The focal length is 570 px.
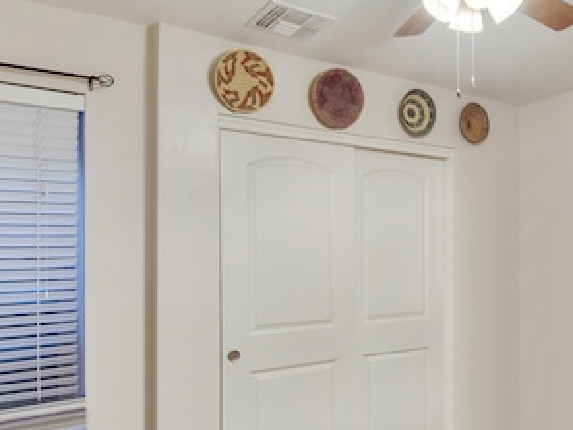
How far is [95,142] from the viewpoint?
270 centimetres

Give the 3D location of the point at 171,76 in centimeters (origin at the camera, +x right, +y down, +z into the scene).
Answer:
(-47, -59, 277)

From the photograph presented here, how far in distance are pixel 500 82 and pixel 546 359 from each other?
172 cm

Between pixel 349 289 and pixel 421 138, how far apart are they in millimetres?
989

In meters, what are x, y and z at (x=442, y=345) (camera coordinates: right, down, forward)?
(0.96, 0.81, 3.35)

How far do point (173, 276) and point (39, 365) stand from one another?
62 centimetres

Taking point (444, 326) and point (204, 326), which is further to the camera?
point (444, 326)

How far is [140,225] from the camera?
274 cm

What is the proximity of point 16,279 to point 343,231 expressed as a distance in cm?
148

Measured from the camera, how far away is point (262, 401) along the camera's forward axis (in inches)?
112

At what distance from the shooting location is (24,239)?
257cm

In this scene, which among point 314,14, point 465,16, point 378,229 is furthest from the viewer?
point 378,229

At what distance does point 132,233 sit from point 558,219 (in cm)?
237

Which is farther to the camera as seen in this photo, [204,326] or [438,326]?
[438,326]

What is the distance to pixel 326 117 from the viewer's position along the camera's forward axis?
3053mm

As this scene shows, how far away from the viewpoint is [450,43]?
2.68 metres

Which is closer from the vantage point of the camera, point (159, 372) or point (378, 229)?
point (159, 372)

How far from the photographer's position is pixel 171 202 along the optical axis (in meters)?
2.72

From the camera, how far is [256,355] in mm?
2855

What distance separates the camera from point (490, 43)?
103 inches

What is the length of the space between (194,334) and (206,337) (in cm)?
6

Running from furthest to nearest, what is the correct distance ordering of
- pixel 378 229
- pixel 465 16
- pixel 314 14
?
pixel 378 229 → pixel 314 14 → pixel 465 16

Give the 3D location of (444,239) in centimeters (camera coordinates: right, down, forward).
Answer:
(98, 15, 342)
